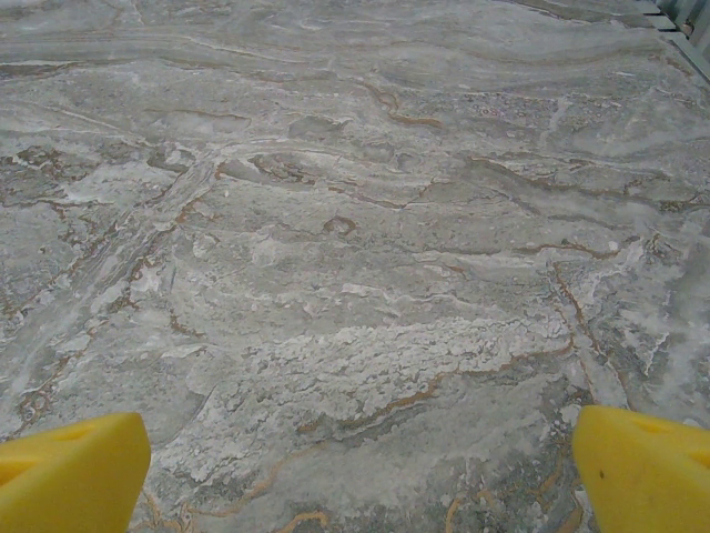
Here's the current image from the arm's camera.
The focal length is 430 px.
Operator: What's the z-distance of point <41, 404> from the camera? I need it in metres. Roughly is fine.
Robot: 0.15 m.
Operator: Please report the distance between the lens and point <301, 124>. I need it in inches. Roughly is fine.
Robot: 10 in.
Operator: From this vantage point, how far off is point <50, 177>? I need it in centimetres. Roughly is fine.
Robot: 22 cm.
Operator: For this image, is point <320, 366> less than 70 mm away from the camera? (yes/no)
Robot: No.
